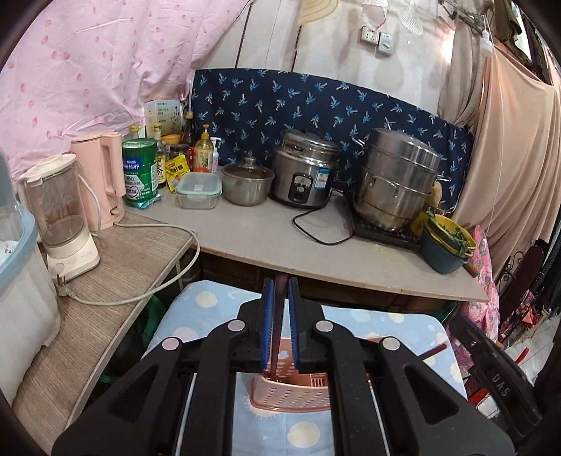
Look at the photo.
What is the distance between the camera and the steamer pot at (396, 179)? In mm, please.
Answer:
Around 590 mm.
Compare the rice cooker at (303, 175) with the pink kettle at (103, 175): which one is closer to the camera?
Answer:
The pink kettle is closer.
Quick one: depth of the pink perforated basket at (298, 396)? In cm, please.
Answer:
I'd estimate 20.5 cm.
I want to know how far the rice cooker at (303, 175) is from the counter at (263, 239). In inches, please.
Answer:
Close to 10.6 in.
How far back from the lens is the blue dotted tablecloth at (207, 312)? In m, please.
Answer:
It's 0.399 m away.
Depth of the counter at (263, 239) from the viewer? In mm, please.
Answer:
Maybe 596 mm.
